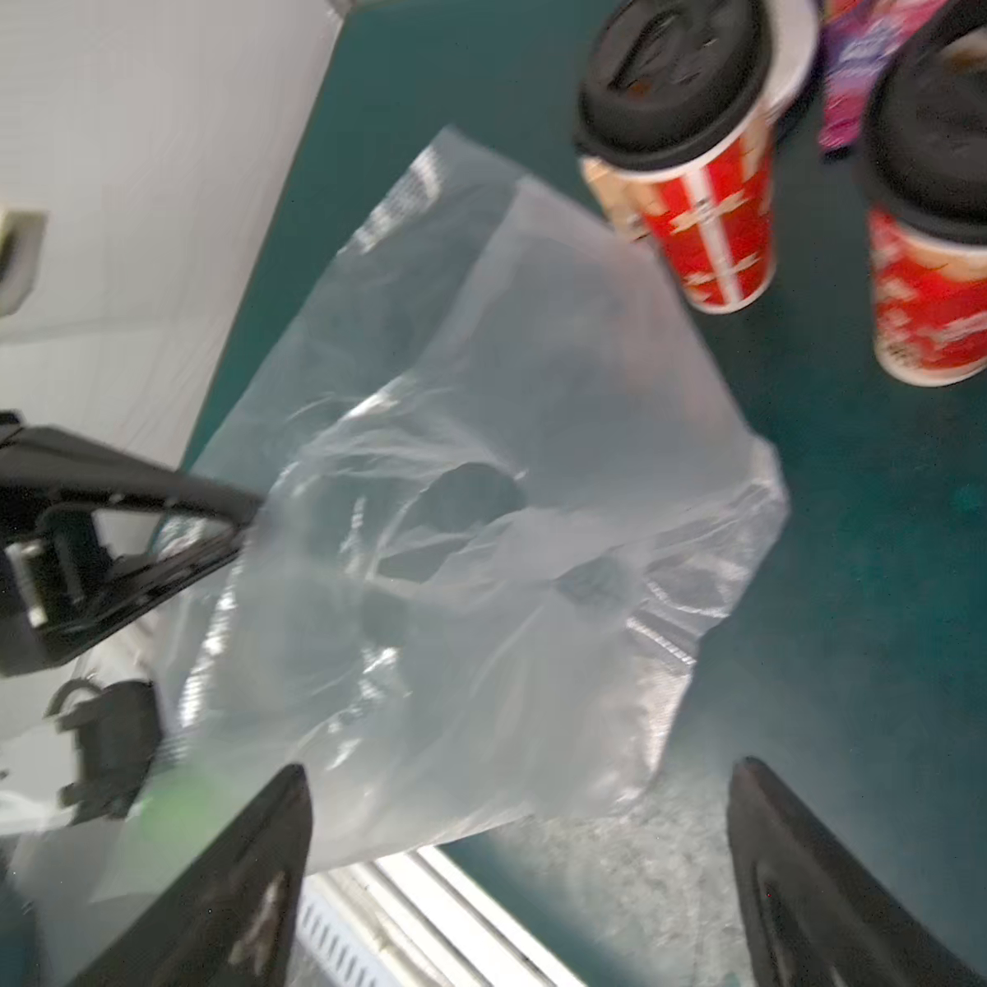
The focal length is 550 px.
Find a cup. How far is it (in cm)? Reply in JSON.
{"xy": [673, 108], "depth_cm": 23.2}
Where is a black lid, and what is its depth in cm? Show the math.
Location: (678, 59)
Edge pixels: (581, 85), (762, 85)
Size in pixels = 762 − 581 = 181 px
True size ≈ 7.7 cm
Depth = focal length × true size / size in pixels = 550 × 7.7 / 181 = 23.4 cm
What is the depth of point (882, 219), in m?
0.212
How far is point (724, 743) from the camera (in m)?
0.338
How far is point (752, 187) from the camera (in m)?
0.283
